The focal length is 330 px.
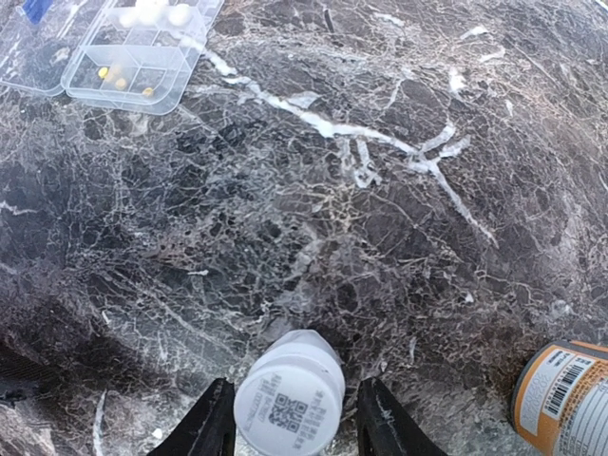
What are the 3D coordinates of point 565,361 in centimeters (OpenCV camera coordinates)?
(11.0, 5.4, 9.3)

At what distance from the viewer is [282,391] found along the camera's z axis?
0.225ft

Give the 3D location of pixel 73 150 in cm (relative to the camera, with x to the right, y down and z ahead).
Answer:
(-11.2, -4.0, 13.5)

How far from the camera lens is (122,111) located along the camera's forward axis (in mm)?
137

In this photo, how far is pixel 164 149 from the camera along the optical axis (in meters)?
0.13

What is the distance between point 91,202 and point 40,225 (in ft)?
0.12

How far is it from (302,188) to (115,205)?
0.08 m

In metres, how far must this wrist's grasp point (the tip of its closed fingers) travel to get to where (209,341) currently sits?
0.04

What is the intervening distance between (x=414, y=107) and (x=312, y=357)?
11.2 cm

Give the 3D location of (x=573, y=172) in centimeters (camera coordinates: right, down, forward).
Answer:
(14.5, -2.9, 12.5)

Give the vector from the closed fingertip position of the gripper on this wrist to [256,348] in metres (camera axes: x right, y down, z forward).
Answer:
(-0.016, -0.005, 0.028)

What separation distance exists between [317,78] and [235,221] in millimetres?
73

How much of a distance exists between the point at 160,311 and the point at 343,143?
0.10m

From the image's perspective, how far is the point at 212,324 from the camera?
12.3cm

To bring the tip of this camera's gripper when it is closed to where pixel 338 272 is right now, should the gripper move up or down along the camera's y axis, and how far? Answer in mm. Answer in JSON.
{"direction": "up", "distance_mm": 35}

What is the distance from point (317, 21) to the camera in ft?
0.46

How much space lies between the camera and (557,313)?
11.7cm

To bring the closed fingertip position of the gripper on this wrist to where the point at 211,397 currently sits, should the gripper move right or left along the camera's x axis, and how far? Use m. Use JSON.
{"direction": "left", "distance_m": 0.023}

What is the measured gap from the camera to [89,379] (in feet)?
0.40

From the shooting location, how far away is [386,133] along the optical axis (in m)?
0.13

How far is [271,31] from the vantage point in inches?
5.47

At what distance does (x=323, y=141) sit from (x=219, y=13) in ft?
0.30
